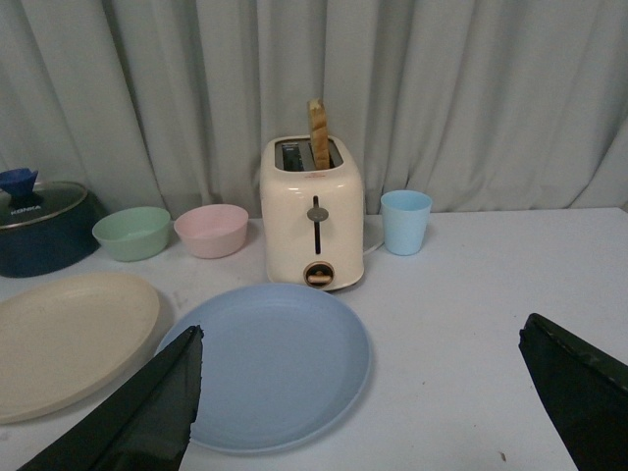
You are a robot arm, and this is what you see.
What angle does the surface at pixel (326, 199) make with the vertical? approx. 20°
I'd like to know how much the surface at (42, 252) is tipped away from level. approx. 86°
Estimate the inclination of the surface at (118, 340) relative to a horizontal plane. approx. 4°
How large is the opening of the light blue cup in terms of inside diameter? approx. 8cm
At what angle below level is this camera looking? approx. 30°
